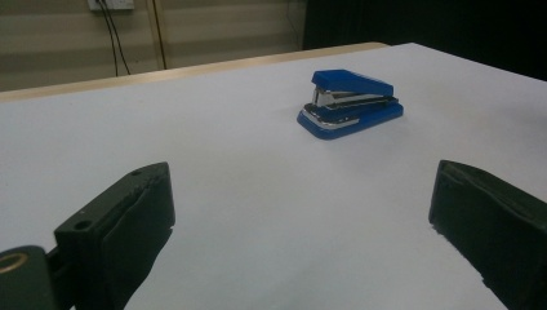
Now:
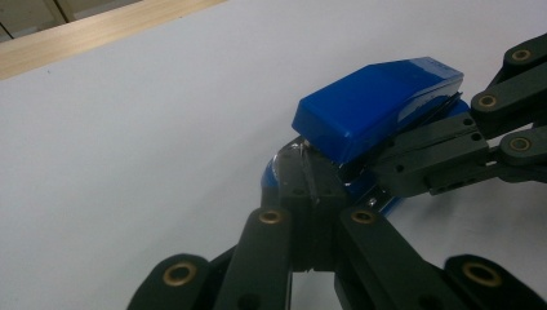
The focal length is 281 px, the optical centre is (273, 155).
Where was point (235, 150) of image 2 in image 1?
[287, 108]
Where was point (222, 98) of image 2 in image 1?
[283, 93]
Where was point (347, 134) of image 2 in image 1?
[327, 79]
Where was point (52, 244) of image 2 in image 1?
[212, 120]
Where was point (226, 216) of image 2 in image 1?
[280, 124]
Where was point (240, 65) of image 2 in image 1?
[294, 84]
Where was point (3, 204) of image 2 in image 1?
[193, 109]
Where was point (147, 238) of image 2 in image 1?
[248, 124]
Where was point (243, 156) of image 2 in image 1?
[290, 111]
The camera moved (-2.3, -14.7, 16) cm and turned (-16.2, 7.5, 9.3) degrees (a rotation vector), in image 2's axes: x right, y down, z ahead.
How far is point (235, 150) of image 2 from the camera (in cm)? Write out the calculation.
In image 1: (287, 108)
Lens distortion: small
With the camera's turn undone = (287, 108) rotated by (16.2, -7.5, -9.3) degrees = (234, 21)
Disparity in y = 21 - 150 = -129 px
Pixels from centre = 21 - 155 = -134 px
Depth = (focal length × move down - pixels from centre × move ahead) / disparity = (281 × (-14.7) - (-134) × 16) / (-129) = (-4130.7 - (-2144)) / (-129) = -1986.7 / (-129) = 15.4 cm
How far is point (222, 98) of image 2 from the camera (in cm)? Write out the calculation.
In image 1: (283, 93)
Lens distortion: small
With the camera's turn undone = (283, 93) rotated by (16.2, -7.5, -9.3) degrees = (227, 3)
Disparity in y = 3 - 98 = -95 px
Pixels from centre = 3 - 155 = -152 px
Depth = (focal length × move down - pixels from centre × move ahead) / disparity = (281 × (-14.7) - (-152) × 16) / (-95) = (-4130.7 - (-2432)) / (-95) = -1698.7 / (-95) = 17.9 cm
